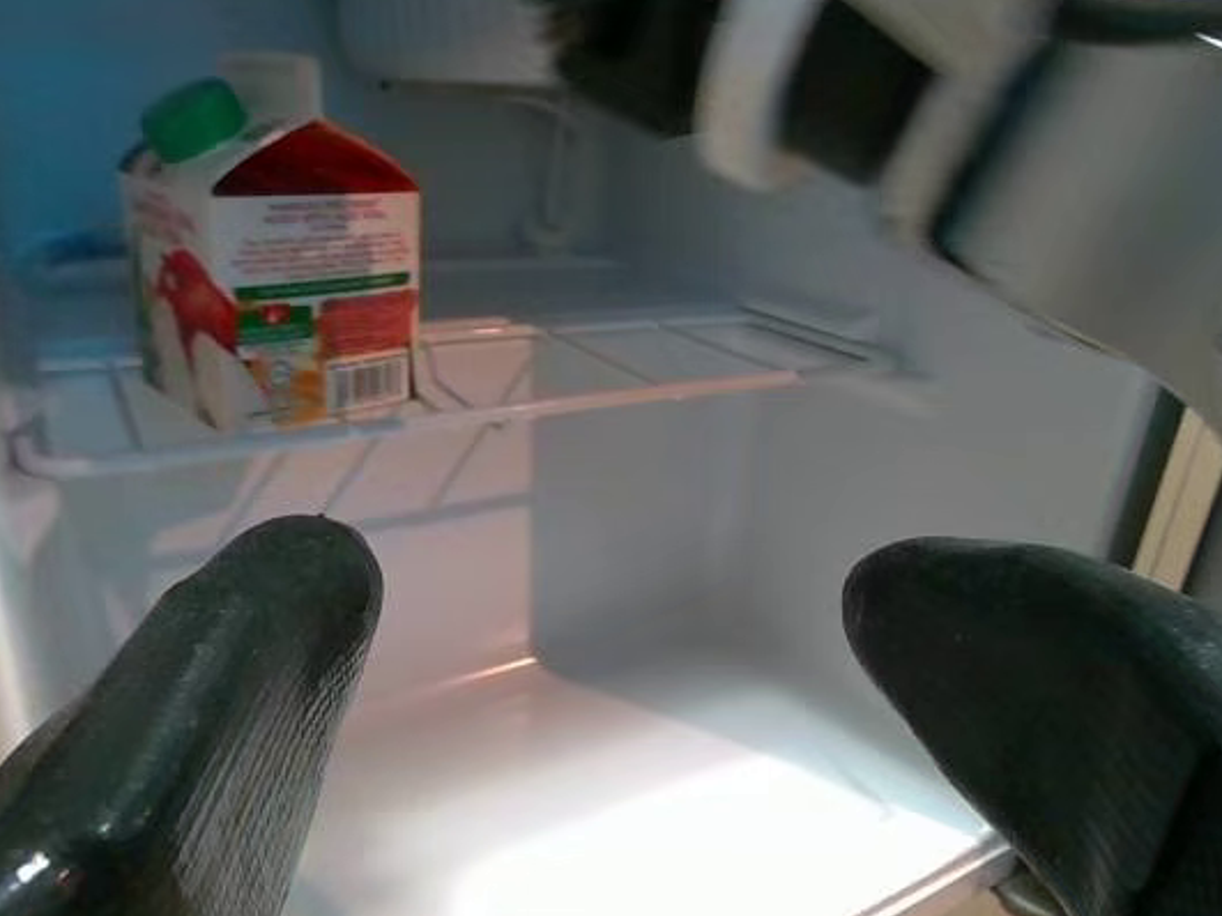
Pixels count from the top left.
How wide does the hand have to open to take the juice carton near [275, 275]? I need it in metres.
0.090 metres

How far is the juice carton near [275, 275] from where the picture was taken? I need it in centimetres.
27.8 centimetres

